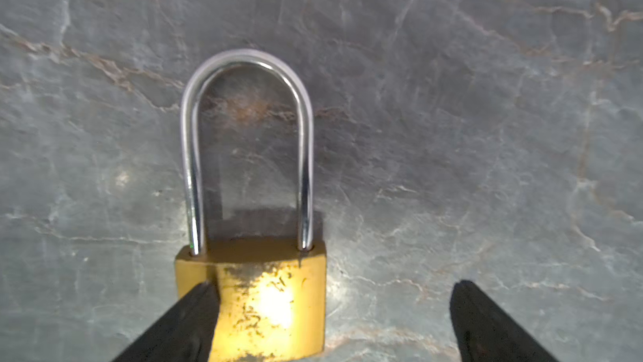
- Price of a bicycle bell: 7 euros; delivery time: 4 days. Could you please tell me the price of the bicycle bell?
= 7 euros
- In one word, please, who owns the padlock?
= Unknown
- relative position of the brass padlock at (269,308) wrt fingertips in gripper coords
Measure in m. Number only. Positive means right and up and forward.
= [-0.02, -0.01, 0.00]
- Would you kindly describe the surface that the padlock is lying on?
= It is lying on a grey, marble-like surface with paler and brownish veins.
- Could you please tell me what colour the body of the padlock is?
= The body of the padlock is a shiny gold colour.
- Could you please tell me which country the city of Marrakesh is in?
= Marrakesh is in Morocco.
